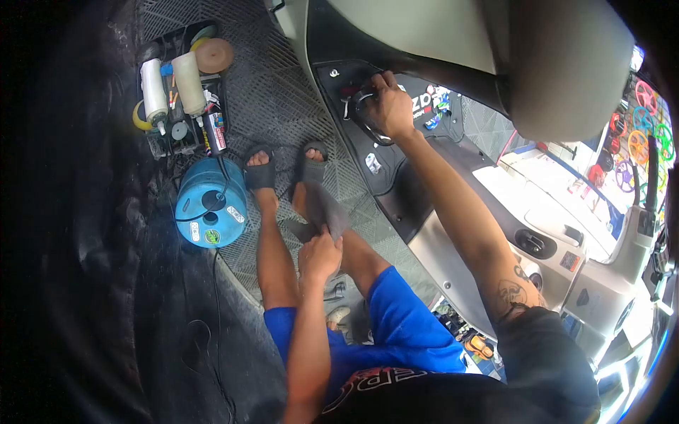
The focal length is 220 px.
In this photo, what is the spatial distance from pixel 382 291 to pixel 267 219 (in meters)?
0.404

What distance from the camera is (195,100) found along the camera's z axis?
339mm

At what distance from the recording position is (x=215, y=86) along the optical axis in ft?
1.329

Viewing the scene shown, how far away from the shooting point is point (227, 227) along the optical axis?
580 millimetres

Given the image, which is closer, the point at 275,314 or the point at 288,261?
the point at 275,314

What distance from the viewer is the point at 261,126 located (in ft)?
2.080

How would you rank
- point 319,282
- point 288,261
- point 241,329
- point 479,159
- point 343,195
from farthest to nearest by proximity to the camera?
point 343,195 > point 241,329 > point 479,159 > point 288,261 > point 319,282

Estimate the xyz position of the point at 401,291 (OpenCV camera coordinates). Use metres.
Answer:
(0.110, 0.162, 0.449)

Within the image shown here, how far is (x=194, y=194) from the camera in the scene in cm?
47.2

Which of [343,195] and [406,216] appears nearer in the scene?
[406,216]

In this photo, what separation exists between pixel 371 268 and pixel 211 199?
45.4 cm

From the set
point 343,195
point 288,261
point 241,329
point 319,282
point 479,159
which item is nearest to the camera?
point 319,282

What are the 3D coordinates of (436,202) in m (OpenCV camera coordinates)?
(0.137, -0.025, 0.332)

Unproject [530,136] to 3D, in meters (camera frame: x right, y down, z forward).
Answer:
(0.244, -0.111, 0.205)

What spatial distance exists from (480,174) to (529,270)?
304 mm

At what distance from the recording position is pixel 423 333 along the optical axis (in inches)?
15.56

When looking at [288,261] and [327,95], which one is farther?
[288,261]

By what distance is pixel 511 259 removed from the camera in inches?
8.64

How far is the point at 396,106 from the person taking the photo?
344 millimetres

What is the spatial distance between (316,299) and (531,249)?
19.41 inches

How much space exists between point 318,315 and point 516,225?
1.596 feet

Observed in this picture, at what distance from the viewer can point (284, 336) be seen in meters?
0.373

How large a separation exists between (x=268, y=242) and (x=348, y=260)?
221 mm
